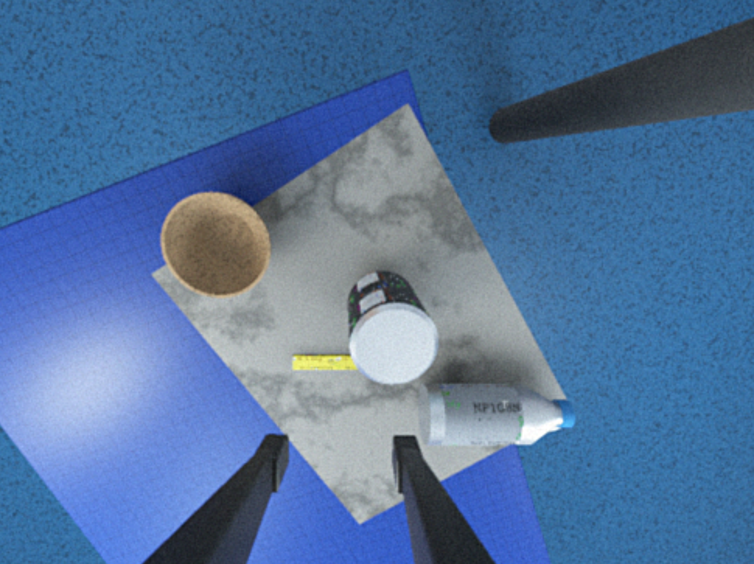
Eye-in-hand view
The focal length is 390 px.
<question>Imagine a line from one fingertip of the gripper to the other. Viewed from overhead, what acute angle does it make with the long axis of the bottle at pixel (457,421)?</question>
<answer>2°</answer>
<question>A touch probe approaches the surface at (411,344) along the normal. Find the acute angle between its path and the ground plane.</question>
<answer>90°</answer>
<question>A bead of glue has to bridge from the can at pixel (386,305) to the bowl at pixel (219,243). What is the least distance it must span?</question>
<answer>0.086m</answer>
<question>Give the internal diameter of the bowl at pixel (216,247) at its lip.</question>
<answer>0.091m</answer>
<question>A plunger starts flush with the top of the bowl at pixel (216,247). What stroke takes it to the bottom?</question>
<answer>0.042m</answer>
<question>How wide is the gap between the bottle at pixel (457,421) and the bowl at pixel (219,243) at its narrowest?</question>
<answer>0.211m</answer>
